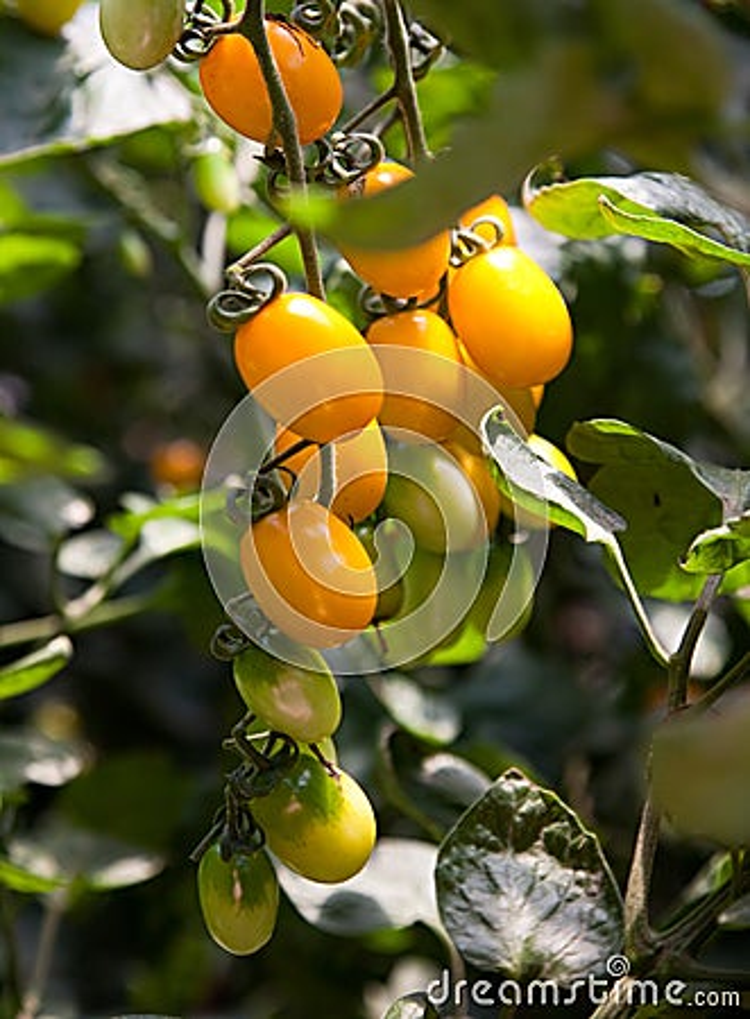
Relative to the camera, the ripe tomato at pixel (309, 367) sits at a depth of 48 cm.
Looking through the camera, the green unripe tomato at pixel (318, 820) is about 50 cm away.
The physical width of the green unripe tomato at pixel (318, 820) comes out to 2 cm.
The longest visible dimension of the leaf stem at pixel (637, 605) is 3 cm.
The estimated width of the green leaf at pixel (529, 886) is 4 cm.
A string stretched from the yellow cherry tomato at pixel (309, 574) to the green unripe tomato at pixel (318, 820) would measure 5 cm.
